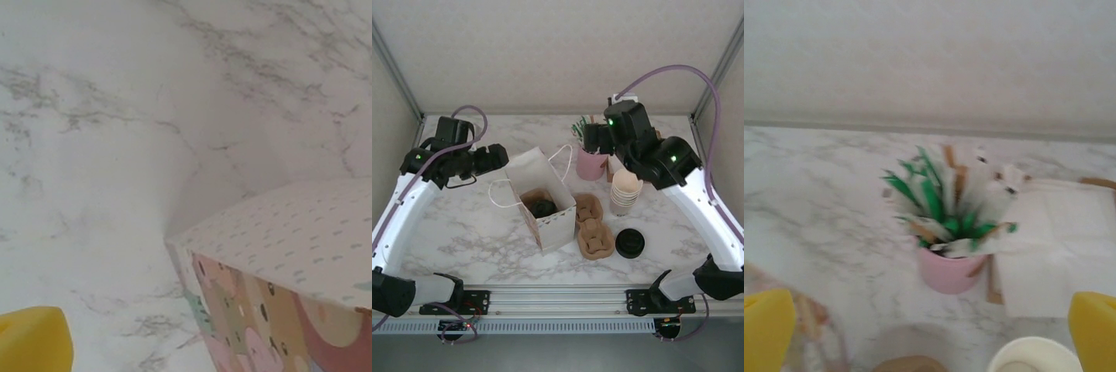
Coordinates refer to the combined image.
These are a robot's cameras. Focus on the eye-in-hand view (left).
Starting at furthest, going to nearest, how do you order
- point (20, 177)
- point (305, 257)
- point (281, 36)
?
point (281, 36)
point (20, 177)
point (305, 257)

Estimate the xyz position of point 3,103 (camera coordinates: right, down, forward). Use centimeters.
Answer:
(-11.3, -5.2, 32.6)

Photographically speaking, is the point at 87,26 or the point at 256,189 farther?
the point at 256,189

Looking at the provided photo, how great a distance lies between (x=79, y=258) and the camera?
33.4cm

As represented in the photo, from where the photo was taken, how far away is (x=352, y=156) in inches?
15.42

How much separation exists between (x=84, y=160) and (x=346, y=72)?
224 millimetres

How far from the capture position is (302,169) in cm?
37.9

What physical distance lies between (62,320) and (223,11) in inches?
12.41

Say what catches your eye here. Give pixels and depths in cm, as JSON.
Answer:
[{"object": "patterned bag", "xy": [331, 263], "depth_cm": 15.0}]

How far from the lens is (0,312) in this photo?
321 mm

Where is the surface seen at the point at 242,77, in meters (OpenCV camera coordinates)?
(0.044, -0.083, 0.368)

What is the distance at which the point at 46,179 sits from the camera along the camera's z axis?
1.083ft

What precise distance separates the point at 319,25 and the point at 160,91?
0.149 metres

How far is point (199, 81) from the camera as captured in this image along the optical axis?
1.178 ft

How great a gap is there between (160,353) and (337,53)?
0.904 ft

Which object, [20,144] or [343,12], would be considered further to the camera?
[343,12]

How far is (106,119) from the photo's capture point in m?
0.341

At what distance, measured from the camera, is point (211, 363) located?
1.162 ft
